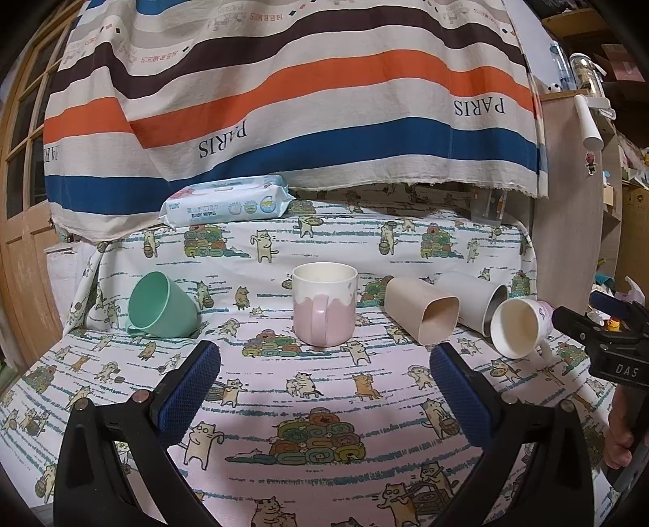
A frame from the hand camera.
To place the cat-print cloth seen at 352,427 at the striped cloth seen at 170,95, which direction across the image would it travel, left or right?
Answer: left
Looking at the frame, which way is the pink-and-white mug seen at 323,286 from the striped cloth seen at 170,95, up or down?
Answer: down
Judging by the image, which way, down or up, should the cat-print cloth seen at 352,427 go to reach the pink-and-white mug?
Answer: up
Is the pink-and-white mug too wide to fit in the gripper, which opens to 1 inch? Answer yes or no.
Answer: yes
